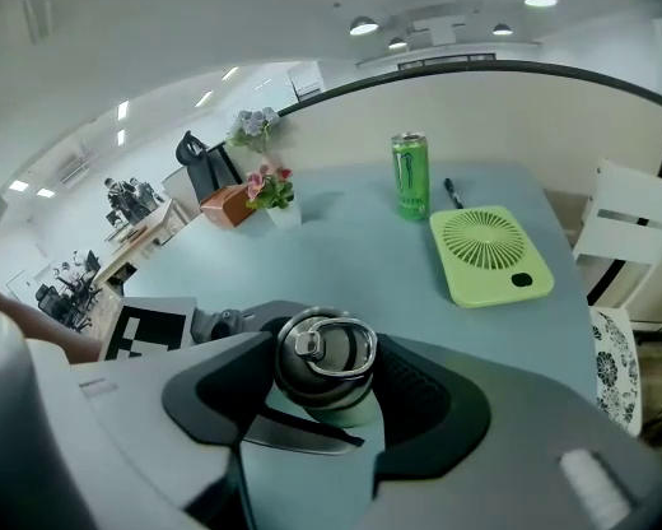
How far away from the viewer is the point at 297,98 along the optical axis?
137.72 inches

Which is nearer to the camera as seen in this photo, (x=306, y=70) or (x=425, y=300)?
(x=425, y=300)

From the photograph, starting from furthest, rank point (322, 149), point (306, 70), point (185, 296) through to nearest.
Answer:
point (306, 70)
point (322, 149)
point (185, 296)

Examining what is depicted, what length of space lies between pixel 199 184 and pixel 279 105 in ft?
13.572

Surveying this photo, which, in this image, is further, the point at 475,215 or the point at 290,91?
the point at 290,91

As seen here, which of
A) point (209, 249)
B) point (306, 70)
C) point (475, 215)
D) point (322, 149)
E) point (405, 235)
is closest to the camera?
point (475, 215)

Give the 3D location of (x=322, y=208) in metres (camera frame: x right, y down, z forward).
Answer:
(-0.020, -0.140, 0.460)

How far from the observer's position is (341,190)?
19.67 inches

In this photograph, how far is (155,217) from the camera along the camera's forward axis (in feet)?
4.501

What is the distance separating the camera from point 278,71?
297.9 cm

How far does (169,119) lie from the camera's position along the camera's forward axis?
8.599 feet

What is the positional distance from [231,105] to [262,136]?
4.494 metres

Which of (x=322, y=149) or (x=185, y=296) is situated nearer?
(x=185, y=296)

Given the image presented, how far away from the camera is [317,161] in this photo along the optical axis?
67.5 centimetres

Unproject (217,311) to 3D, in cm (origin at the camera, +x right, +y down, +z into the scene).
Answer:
(-20.7, 8.9, 31.9)

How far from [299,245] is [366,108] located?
461 millimetres

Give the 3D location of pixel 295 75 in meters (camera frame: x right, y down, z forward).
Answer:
(-0.798, -4.343, 3.155)

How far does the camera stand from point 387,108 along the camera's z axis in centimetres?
43.3

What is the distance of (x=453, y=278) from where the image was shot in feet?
0.674

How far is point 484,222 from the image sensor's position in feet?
0.765

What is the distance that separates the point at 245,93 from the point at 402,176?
16.610 ft

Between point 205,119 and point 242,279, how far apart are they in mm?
4992

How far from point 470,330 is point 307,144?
73.9cm
